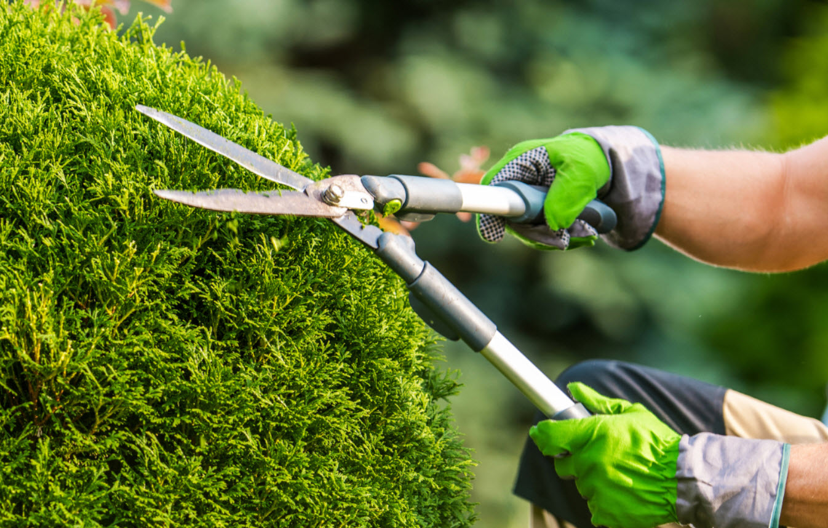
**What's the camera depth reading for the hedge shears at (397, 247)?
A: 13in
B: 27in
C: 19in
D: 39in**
D

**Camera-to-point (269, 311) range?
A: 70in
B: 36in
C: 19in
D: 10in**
B

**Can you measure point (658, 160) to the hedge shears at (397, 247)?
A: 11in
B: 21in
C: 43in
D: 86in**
B

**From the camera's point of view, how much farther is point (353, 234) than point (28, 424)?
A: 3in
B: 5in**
B

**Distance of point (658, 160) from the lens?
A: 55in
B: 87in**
A

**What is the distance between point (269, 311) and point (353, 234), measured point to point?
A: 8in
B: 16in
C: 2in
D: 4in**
D

